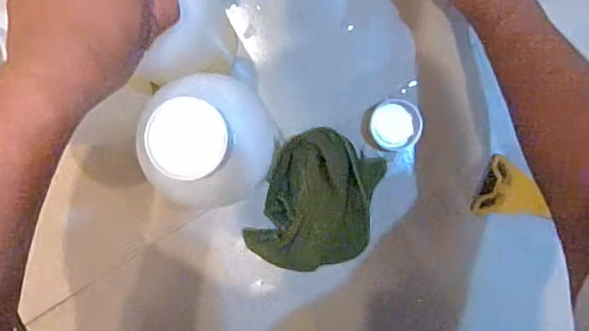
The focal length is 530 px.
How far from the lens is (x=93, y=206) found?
20.67 inches

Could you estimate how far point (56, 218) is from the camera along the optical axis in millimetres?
521

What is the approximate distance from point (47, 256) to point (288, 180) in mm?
251

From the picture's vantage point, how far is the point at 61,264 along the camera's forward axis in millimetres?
526

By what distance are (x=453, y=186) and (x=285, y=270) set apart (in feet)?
0.620

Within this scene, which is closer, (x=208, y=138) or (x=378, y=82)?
(x=208, y=138)

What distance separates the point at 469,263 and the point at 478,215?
0.164ft

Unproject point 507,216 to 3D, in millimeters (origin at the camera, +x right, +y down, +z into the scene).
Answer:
(206, 50, 510)

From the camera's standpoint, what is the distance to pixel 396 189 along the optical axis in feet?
1.689

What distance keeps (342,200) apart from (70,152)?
0.879 ft

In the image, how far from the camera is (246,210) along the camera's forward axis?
521 millimetres

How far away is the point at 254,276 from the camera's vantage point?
52.4cm

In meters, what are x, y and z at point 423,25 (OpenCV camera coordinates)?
(0.129, -0.140, 0.529)

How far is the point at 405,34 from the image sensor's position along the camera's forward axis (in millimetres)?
521

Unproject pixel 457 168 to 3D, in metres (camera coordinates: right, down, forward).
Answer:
(0.164, 0.003, 0.530)

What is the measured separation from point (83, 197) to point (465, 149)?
0.383m

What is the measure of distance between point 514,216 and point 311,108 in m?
0.222

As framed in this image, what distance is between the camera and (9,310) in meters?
0.249

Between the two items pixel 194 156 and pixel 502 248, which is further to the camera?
pixel 502 248

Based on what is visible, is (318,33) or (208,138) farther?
(318,33)

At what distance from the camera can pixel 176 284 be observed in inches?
21.01
